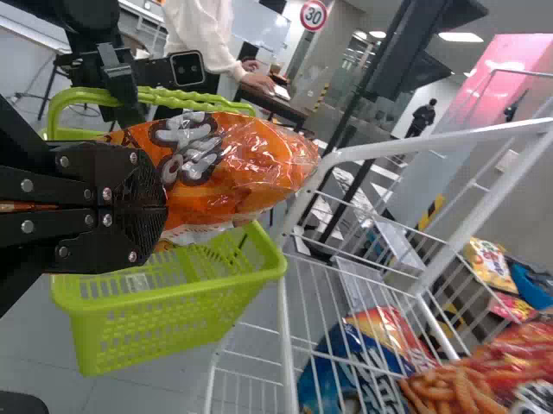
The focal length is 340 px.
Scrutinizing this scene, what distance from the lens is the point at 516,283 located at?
136.0 cm

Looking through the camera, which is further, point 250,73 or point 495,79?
point 495,79

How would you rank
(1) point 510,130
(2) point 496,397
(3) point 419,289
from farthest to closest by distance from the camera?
(3) point 419,289
(1) point 510,130
(2) point 496,397

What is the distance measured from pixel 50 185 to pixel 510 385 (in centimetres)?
34.9

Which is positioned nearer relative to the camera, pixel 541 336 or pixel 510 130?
pixel 541 336

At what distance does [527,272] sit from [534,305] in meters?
0.17

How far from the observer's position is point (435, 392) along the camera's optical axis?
1.029ft

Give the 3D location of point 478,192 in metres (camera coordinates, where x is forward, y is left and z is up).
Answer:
(1.717, -1.004, 0.062)

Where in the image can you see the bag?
(238, 163)

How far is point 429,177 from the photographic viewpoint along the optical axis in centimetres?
240.9

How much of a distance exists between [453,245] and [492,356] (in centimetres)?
22.1

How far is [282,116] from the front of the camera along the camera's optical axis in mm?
1544

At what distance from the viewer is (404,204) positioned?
103.54 inches

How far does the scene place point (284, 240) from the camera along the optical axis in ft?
1.61

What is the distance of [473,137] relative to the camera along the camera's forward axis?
0.43 m

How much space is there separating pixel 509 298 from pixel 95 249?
4.305 feet

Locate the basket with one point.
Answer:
(163, 315)

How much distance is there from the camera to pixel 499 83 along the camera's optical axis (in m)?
1.93

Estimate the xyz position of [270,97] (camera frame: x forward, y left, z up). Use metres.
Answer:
(1.509, 0.046, 0.477)
